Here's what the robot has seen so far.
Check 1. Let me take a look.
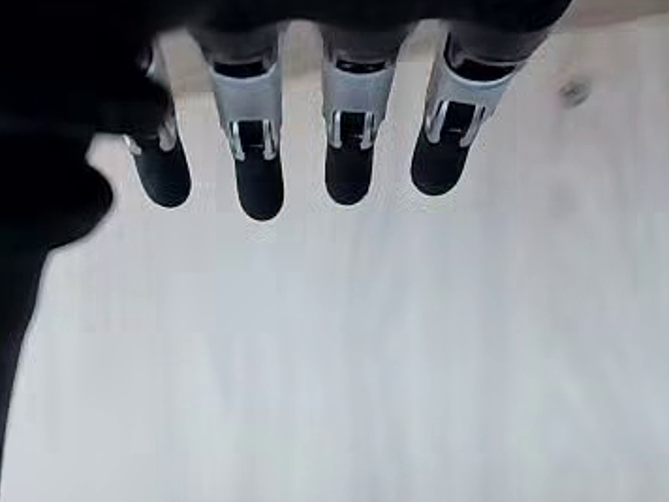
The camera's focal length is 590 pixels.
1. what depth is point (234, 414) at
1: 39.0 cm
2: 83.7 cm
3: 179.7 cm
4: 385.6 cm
1: 39.0 cm
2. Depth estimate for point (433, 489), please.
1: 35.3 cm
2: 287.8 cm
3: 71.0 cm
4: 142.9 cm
1: 35.3 cm
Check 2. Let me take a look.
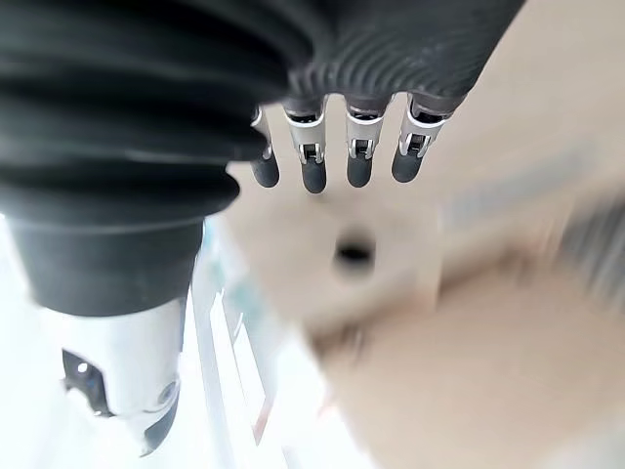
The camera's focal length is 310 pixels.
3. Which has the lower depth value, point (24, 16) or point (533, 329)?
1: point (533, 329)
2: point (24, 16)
2: point (24, 16)
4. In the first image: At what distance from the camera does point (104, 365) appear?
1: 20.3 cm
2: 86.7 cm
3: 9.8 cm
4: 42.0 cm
4: 42.0 cm
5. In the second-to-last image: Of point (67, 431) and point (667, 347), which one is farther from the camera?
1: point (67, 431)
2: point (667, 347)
1: point (67, 431)
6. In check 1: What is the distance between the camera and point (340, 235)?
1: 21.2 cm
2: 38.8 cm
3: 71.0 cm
2: 38.8 cm
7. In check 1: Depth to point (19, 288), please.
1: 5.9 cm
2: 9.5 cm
1: 5.9 cm
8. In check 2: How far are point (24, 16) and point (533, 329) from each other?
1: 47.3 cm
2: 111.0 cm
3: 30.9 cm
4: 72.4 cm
2: 111.0 cm
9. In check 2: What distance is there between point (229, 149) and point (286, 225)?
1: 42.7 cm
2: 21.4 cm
1: 42.7 cm
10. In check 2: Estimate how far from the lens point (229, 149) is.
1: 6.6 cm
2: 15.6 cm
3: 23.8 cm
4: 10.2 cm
1: 6.6 cm
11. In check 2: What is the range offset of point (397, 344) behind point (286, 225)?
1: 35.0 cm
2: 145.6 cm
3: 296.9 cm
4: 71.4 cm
1: 35.0 cm
